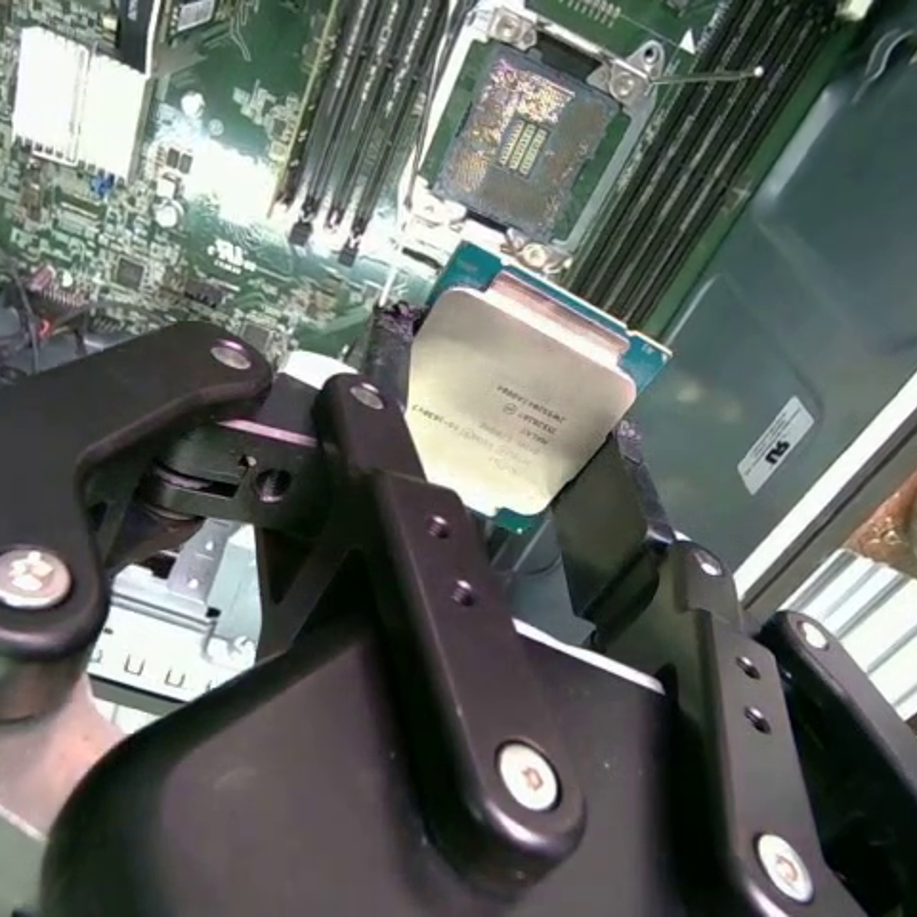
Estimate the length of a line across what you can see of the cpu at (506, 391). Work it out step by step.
Actual size ≈ 4.2 cm
Edges: (415, 338), (599, 445)
Size in the image = √((599 - 415)² + (445 - 338)²) = 213 px
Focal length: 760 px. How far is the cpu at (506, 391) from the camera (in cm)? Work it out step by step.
Depth = focal length × actual size / size in the image = 760 × 4.2 / 213 = 15.0 cm
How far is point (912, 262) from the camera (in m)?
0.203
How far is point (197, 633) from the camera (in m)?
0.331
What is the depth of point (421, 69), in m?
0.273
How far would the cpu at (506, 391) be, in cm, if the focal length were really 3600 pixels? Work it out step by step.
Depth = focal length × actual size / size in the image = 3600 × 4.2 / 213 = 71.0 cm
